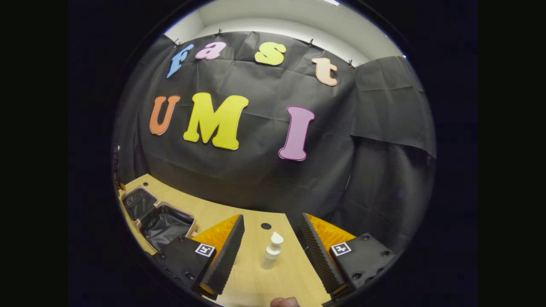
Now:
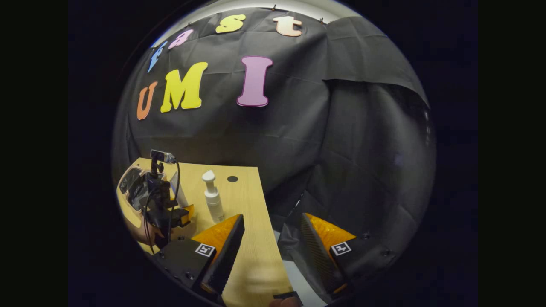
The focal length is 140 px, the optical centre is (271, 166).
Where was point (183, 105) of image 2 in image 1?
[215, 142]
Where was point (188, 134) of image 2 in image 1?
[219, 176]
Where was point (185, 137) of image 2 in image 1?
[215, 177]
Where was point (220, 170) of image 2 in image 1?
[251, 216]
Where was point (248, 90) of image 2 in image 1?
[290, 143]
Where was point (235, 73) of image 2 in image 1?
[278, 122]
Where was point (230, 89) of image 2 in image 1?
[272, 138]
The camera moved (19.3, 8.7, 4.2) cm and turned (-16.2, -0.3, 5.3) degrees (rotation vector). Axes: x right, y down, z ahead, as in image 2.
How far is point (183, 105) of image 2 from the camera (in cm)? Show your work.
Match in image 1: (215, 142)
Lens distortion: too large to triangulate
Estimated depth ≈ 61.1 cm
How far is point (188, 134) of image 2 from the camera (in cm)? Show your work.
Match in image 1: (219, 176)
Lens distortion: too large to triangulate
Estimated depth ≈ 69.2 cm
